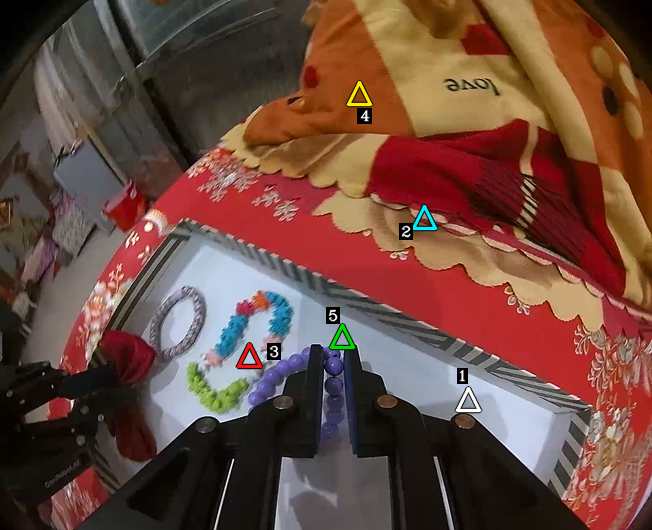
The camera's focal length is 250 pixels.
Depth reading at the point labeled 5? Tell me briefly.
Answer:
6.0 inches from the camera.
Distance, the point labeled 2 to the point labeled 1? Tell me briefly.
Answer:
approx 5.4 inches
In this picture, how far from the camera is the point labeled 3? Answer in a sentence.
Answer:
It's about 6.2 inches away.
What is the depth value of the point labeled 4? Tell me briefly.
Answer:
About 8.0 inches from the camera.
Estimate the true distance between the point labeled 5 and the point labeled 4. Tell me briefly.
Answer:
9.4 inches or so.
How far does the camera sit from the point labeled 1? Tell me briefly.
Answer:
Maybe 4.8 inches.
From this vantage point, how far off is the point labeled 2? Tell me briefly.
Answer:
Depth: 7.2 inches.
